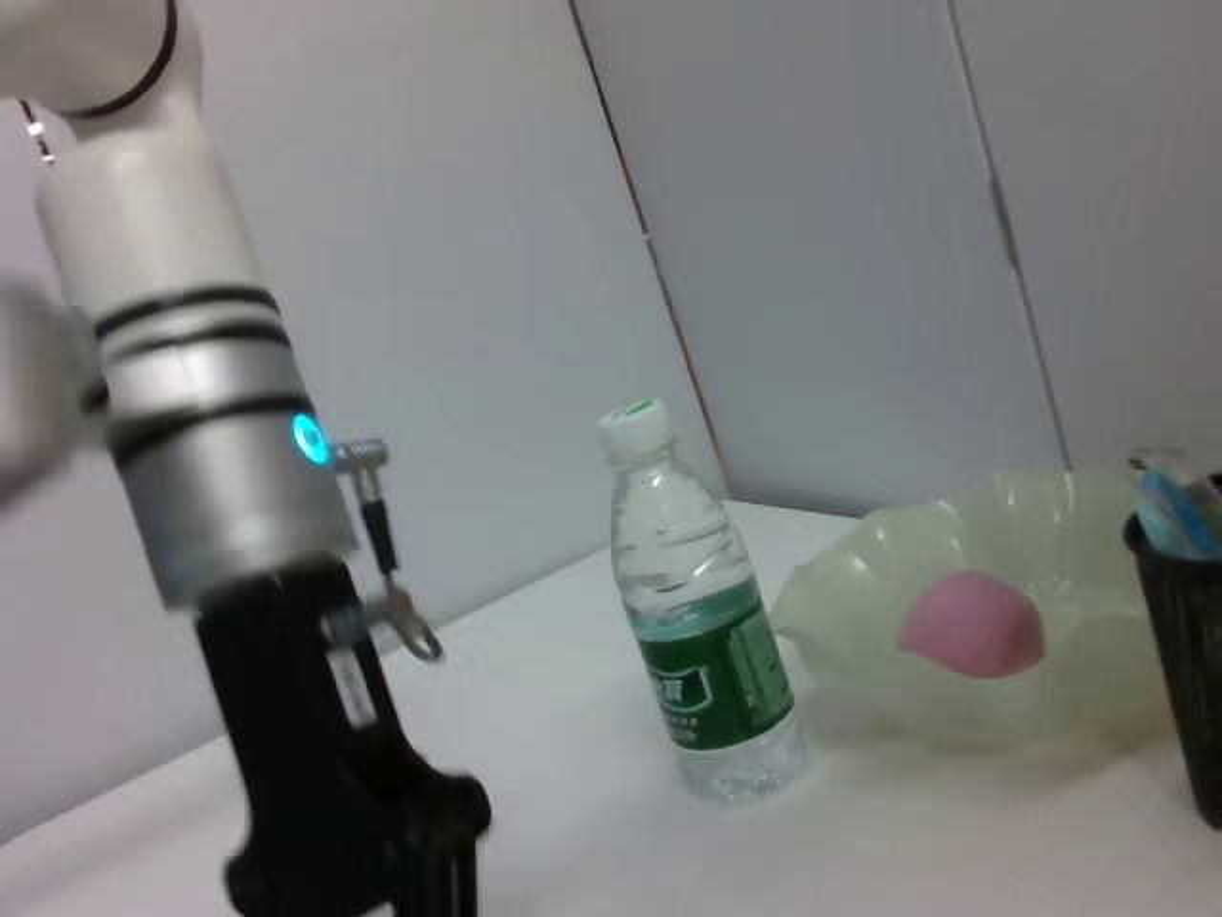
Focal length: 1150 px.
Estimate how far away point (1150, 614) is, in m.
0.389
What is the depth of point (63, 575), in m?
0.806
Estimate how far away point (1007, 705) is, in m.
0.456
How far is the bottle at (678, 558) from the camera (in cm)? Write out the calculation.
Actual size ≈ 17.9 cm
Edges: (628, 406), (757, 794)
Size in the image = √((757 − 628)² + (794 − 406)²) = 409 px
Distance = focal length × actual size / size in the image = 1150 × 17.9 / 409 = 50.3 cm
